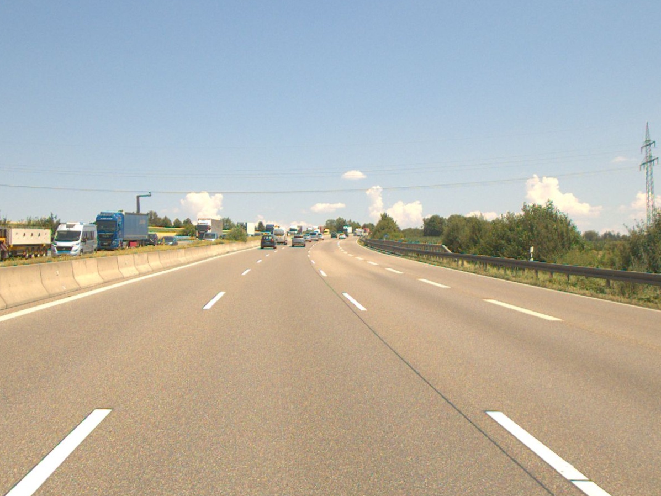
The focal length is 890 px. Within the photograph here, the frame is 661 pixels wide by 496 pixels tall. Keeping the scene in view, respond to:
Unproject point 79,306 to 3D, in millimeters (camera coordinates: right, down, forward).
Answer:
(-5685, 1264, 19996)

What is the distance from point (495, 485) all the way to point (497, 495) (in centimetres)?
18

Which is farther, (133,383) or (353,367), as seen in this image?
(353,367)

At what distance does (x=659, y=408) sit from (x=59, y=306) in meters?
14.6

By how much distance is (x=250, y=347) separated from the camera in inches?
512

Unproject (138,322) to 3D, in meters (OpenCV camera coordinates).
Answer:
(-3.54, 1.32, 16.33)

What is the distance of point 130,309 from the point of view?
1915 cm

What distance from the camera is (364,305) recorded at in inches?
838

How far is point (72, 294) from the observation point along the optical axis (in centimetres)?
2408

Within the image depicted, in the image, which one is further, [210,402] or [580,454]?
[210,402]

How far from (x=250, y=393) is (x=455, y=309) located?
40.8 ft

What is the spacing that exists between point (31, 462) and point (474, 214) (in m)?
61.1

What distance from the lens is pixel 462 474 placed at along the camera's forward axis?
6.01 meters

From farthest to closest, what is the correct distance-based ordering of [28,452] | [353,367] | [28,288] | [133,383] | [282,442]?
[28,288]
[353,367]
[133,383]
[282,442]
[28,452]

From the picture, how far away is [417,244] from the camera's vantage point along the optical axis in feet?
228

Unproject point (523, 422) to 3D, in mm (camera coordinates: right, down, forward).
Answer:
(1668, 1439, 7825)

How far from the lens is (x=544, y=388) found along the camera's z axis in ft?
31.8

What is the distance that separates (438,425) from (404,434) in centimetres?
45

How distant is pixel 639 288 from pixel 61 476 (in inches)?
907

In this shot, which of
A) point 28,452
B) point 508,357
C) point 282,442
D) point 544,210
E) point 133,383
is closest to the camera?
point 28,452

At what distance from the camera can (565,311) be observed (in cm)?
2052

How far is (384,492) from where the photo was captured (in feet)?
18.3

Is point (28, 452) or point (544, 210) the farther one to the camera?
point (544, 210)
